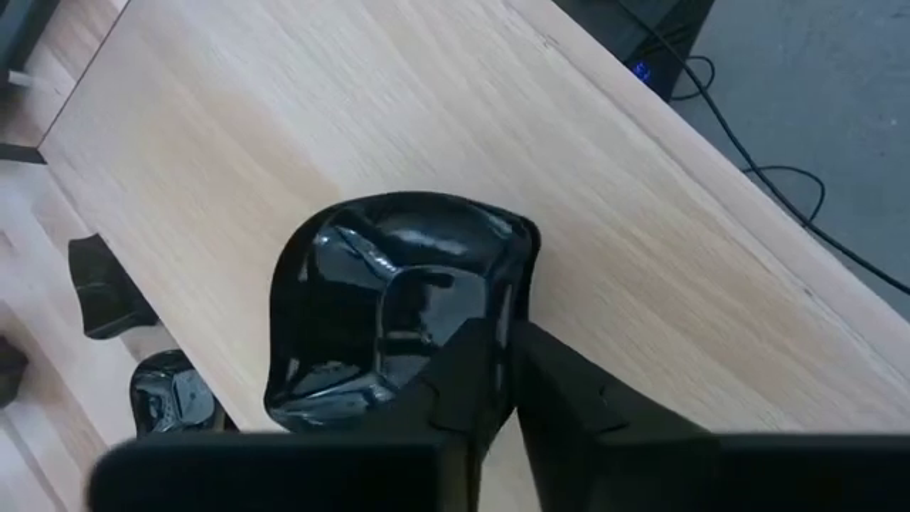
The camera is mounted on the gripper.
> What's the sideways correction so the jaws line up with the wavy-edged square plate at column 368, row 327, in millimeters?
Left 36 millimeters
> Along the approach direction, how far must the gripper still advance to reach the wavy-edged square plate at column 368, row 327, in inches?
0.9 inches
